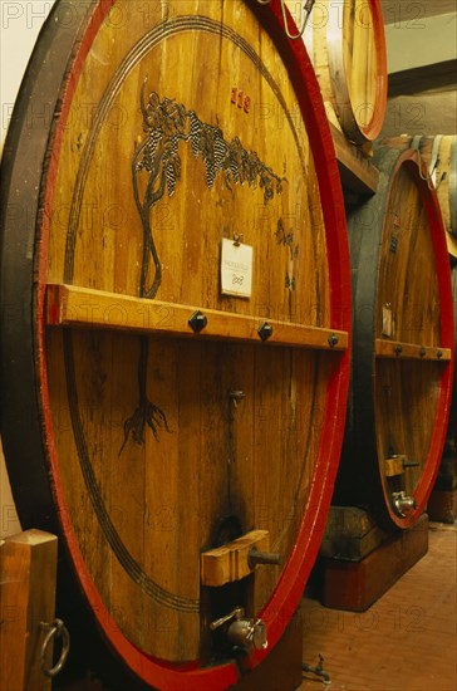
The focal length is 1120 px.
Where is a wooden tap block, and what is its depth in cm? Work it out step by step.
Pixel: (231, 559)
Opposite edges: (201, 579), (269, 533)
Size in pixels = √((269 - 201)² + (579 - 533)²) = 82 px
Real size ≈ 24.1 cm
Depth = focal length · real size / size in pixels = 1120 · 24.1 / 82 = 329.2 cm
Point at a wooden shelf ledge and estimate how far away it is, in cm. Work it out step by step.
Pixel: (177, 319)
Opposite edges: (47, 302), (345, 342)
Size in pixels = √((345 - 47)² + (342 - 302)²) = 301 px
Real size ≈ 76.6 cm
Depth = focal length · real size / size in pixels = 1120 · 76.6 / 301 = 285.0 cm
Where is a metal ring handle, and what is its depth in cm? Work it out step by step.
Pixel: (65, 646)
Opposite edges: (52, 677), (57, 620)
Size in pixels = √((57 - 52)² + (677 - 620)²) = 57 px
Real size ≈ 13.3 cm
Depth = focal length · real size / size in pixels = 1120 · 13.3 / 57 = 261.3 cm
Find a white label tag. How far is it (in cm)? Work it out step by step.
Pixel: (236, 269)
Opposite edges: (232, 240), (239, 297)
Size in pixels = √((239 - 232)² + (297 - 240)²) = 57 px
Real size ≈ 17.3 cm
Depth = focal length · real size / size in pixels = 1120 · 17.3 / 57 = 339.9 cm
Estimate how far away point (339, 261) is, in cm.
418.0
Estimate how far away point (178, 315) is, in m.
2.99
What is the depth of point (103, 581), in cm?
285.4
